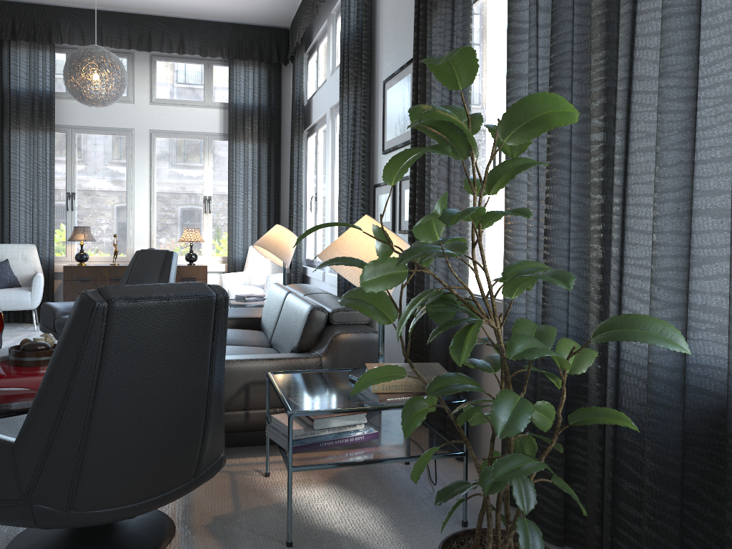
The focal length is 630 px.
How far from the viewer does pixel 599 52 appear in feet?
5.74

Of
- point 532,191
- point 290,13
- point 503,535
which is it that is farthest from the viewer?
point 290,13

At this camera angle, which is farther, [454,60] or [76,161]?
[76,161]

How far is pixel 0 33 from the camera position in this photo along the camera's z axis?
640 cm

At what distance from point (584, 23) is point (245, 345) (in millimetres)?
2435

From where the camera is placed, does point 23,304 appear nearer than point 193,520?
No

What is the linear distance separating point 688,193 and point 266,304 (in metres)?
3.06

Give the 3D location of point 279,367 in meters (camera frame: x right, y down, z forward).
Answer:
(-0.35, 0.49, 2.60)

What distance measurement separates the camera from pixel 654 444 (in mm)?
1490

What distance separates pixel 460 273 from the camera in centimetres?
263

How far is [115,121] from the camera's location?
271 inches

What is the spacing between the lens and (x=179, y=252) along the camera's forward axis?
280 inches

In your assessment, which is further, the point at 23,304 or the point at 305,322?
the point at 23,304

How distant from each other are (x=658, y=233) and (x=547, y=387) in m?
0.67

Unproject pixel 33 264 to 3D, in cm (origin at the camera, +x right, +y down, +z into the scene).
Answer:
(-338, 16, 645)

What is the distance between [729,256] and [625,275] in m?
0.26

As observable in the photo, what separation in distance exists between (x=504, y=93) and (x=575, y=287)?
1.05m

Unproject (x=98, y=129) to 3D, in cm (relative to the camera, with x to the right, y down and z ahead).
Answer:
(-289, -129, 683)

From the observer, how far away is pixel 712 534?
143 centimetres

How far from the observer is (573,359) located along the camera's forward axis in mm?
1458

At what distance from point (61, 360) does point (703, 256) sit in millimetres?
1490

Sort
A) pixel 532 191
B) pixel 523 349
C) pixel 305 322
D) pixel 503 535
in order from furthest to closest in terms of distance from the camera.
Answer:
pixel 305 322 → pixel 532 191 → pixel 503 535 → pixel 523 349

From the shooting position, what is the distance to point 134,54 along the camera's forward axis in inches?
272
